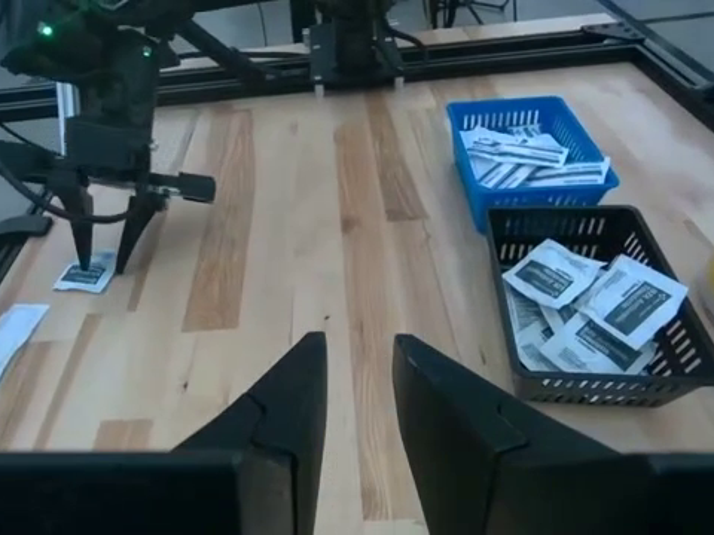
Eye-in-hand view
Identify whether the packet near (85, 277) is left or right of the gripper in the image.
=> Left
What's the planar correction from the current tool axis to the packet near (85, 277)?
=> Left by 22.0 centimetres and down by 10.1 centimetres
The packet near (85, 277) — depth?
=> 43.3 centimetres
